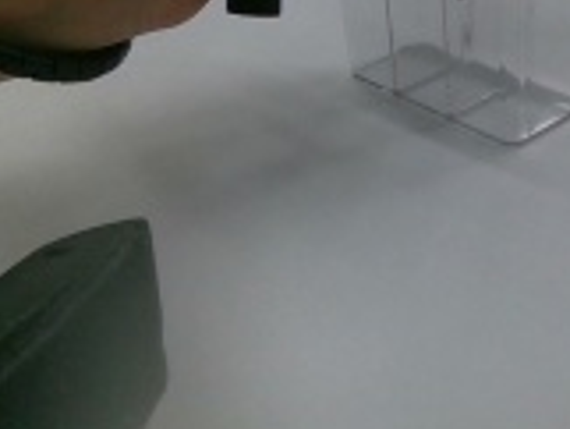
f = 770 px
I'd like the distance from the camera to the surface at 260,398. Use mm. -> about 251mm
How far away does the surface at 415,260 sit from the point where this was shot? Use mm. -> about 293mm
Locate the box and estimate the distance from the camera (mm). -> 493,37, 322mm
